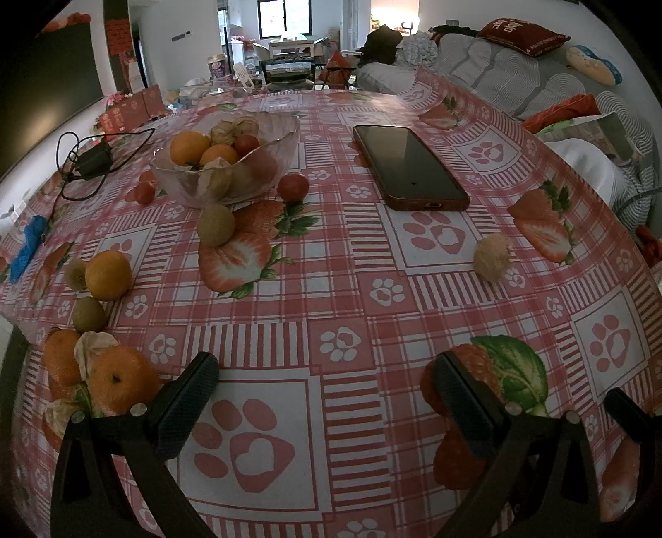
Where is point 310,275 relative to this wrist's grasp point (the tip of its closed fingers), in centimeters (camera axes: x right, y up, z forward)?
(-0.8, 3.9, 1.2)

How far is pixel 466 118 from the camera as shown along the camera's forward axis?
0.260 m

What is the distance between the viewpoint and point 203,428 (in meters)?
0.091

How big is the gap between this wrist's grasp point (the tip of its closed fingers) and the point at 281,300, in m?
0.034

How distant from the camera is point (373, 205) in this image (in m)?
0.179

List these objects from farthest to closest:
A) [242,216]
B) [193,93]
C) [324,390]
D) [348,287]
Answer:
[193,93] > [242,216] > [348,287] > [324,390]

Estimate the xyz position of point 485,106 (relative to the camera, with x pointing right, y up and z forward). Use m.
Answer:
(0.201, 0.220, 0.214)

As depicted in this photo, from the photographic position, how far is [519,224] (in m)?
0.170

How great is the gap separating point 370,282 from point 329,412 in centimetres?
7.3

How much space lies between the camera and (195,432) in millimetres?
90

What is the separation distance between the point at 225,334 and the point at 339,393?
0.206 ft

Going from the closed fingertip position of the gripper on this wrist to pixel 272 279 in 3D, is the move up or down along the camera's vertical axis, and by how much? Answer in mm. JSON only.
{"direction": "up", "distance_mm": 36}

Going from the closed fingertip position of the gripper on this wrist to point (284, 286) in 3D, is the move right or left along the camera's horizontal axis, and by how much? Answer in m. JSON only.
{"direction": "left", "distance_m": 0.022}

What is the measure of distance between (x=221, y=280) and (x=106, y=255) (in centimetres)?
8.3

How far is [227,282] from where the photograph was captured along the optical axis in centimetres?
13.9

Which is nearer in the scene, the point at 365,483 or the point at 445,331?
the point at 365,483

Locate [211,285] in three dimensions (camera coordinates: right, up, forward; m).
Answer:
(-0.066, -0.002, 0.138)

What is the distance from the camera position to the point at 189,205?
0.172 meters

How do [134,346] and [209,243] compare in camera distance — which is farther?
[209,243]

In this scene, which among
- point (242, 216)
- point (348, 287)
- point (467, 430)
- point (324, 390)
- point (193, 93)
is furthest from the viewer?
point (193, 93)

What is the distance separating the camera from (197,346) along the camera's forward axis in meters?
0.116

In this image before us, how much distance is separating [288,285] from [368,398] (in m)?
0.072

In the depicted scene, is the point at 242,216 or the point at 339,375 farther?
the point at 242,216

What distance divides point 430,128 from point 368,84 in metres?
1.933

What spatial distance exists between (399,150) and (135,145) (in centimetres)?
45.7

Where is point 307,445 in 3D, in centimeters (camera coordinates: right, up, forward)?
(-0.7, -6.8, 9.1)

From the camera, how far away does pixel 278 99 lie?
1.214 ft
